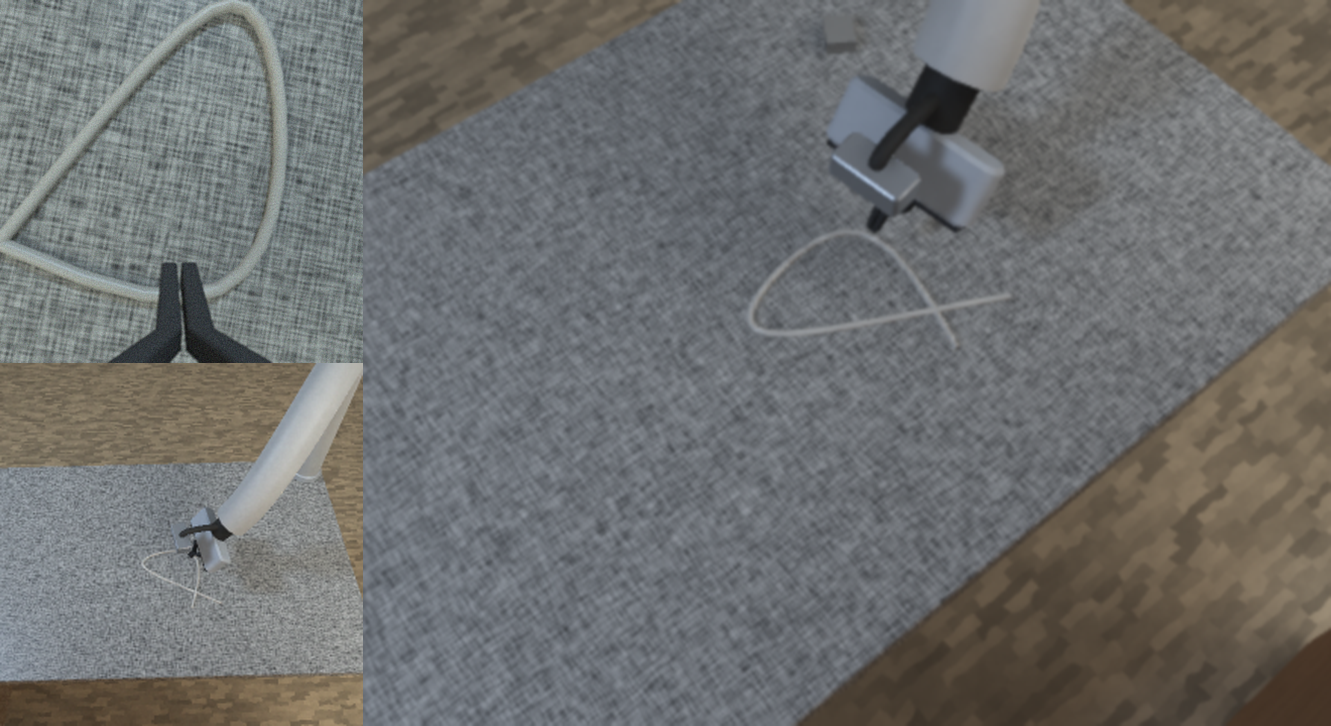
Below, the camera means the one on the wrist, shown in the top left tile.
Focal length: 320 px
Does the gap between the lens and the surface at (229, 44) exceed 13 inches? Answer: no
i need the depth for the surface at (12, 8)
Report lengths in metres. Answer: 0.143 metres
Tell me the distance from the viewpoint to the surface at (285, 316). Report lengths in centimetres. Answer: 15.7 centimetres
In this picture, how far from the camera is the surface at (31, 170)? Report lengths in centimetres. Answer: 14.2 centimetres
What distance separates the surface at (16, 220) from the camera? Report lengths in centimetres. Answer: 13.4 centimetres
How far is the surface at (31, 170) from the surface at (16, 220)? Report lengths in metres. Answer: 0.023 metres
